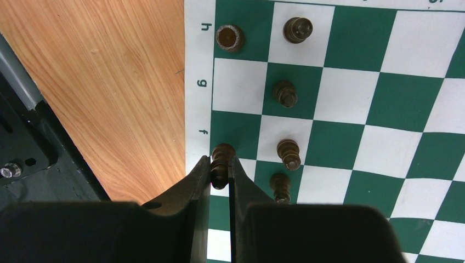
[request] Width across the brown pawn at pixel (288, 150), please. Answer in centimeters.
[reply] ~1.3 centimeters.
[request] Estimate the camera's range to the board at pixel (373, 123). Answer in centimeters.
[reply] ~16.6 centimeters.
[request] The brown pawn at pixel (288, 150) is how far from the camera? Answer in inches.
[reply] ~6.5 inches.
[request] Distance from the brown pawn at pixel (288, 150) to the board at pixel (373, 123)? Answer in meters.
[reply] ~0.064 meters.
